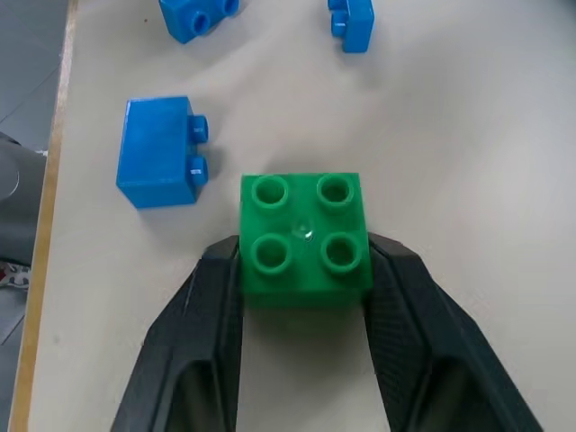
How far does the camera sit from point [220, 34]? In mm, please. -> 149 millimeters
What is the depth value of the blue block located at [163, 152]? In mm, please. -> 102 millimeters
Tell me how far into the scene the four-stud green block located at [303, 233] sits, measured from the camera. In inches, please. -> 3.3 inches
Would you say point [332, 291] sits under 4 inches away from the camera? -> Yes
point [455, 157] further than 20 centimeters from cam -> No
